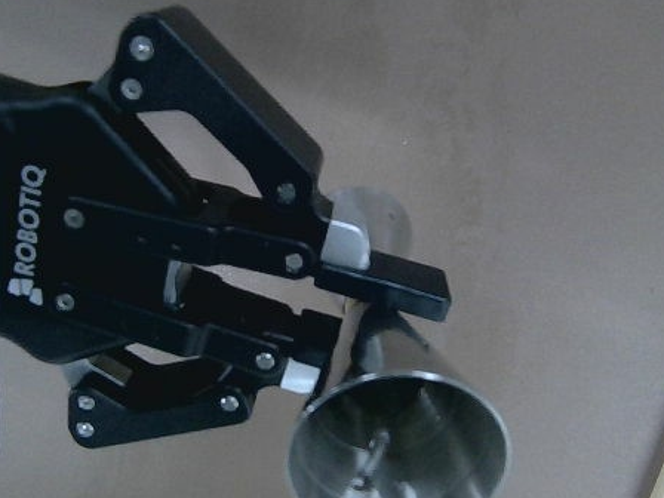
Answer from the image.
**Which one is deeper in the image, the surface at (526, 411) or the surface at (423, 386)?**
the surface at (526, 411)

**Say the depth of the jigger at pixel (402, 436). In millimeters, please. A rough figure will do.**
169 mm

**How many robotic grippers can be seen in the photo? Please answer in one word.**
One

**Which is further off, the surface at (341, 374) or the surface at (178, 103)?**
the surface at (178, 103)

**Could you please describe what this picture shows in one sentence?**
A black robotic gripper is holding a shiny metal object with a wide, open, cup-like end above a plain brownish surface.

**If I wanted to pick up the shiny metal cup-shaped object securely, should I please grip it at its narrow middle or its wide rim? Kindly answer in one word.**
Middle

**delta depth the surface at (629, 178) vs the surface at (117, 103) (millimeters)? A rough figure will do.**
180 mm

